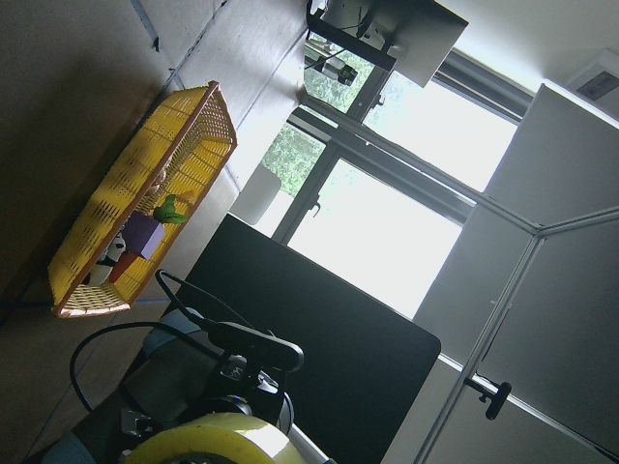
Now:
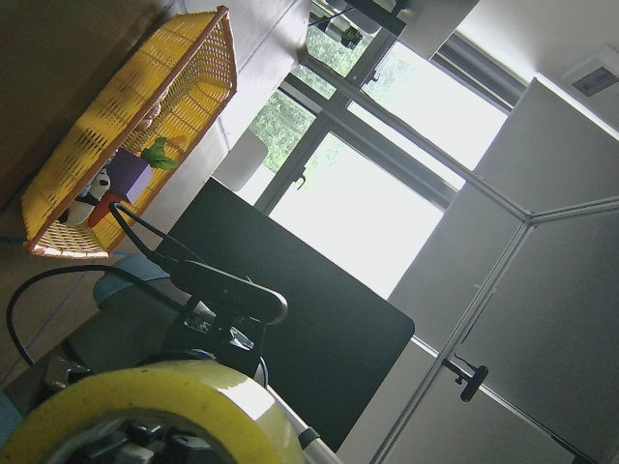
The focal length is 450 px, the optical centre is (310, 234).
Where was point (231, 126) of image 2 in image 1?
[239, 170]
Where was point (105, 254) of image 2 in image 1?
[127, 306]
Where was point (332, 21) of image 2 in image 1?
[327, 62]
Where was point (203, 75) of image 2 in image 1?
[205, 135]
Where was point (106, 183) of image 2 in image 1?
[122, 245]
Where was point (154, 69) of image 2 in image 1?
[156, 142]
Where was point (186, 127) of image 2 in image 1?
[193, 182]
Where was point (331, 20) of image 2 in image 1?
[326, 61]
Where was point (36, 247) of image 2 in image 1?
[62, 311]
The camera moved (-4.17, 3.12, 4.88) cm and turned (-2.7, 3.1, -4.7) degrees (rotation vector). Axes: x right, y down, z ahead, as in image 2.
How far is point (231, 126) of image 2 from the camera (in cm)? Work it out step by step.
Same point in image 1: (239, 170)
Lens distortion: small
With the camera's turn undone = (239, 170) rotated by (2.7, -3.1, 4.7) degrees = (220, 141)
Disparity in y = 141 − 126 = 15 px
Pixels from centre = 141 − 234 = -93 px
Depth = (focal length × move down − pixels from centre × move ahead) ÷ disparity = (450 × 3.12 − (-93) × 4.88) ÷ 15 = (1404 − (-453.84)) ÷ 15 = 1857.84 ÷ 15 = 123.9 cm
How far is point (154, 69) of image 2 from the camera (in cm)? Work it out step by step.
Same point in image 1: (156, 142)
Lens distortion: small
With the camera's turn undone = (156, 142) rotated by (2.7, -3.1, 4.7) degrees = (136, 104)
Disparity in y = 104 − 69 = 35 px
Pixels from centre = 104 − 234 = -130 px
Depth = (focal length × move down − pixels from centre × move ahead) ÷ disparity = (450 × 3.12 − (-130) × 4.88) ÷ 35 = (1404 − (-634.4)) ÷ 35 = 2038.4 ÷ 35 = 58.2 cm
